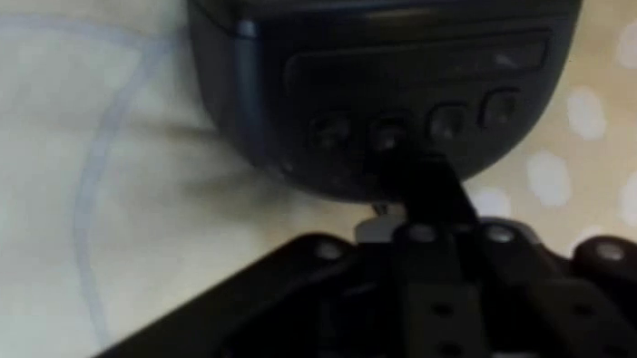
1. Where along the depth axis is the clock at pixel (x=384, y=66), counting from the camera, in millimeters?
144 millimeters
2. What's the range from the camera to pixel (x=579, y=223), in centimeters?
21.5 centimeters
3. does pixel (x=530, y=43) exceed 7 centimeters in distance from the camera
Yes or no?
Yes
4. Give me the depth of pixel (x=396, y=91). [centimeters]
14.8 centimeters
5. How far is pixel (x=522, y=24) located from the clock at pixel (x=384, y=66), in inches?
1.4 inches
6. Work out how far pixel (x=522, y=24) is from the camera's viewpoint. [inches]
6.0 inches
